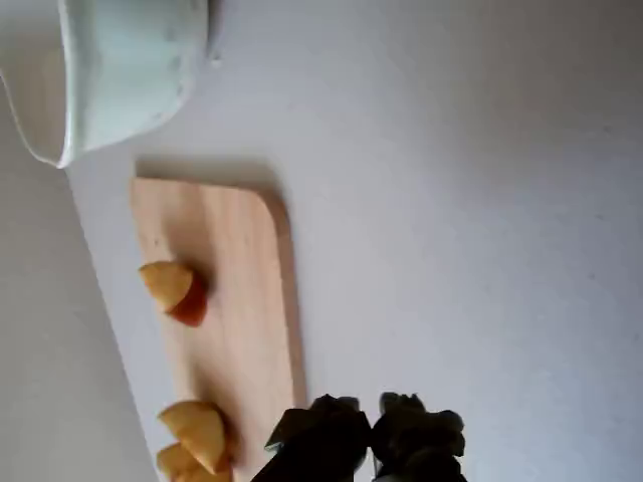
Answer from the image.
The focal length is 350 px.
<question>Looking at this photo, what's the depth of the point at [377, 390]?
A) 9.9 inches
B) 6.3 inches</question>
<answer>B</answer>
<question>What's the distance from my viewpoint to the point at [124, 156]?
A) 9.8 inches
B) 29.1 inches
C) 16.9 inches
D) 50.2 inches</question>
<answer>A</answer>
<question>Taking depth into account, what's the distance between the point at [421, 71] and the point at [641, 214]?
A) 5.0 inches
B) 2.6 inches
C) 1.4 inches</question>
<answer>B</answer>
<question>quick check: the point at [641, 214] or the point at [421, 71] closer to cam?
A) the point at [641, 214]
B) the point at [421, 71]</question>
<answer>A</answer>
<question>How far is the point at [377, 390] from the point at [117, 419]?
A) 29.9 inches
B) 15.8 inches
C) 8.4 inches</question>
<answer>B</answer>
